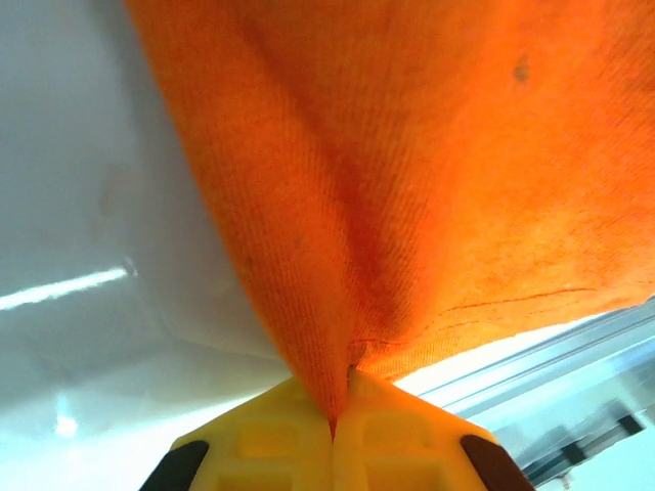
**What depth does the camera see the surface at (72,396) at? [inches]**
3.0 inches

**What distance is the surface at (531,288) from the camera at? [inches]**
4.8 inches

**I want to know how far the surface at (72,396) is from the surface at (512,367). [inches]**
6.1 inches

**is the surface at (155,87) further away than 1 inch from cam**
yes

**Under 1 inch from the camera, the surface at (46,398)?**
no

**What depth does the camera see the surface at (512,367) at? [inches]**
6.5 inches

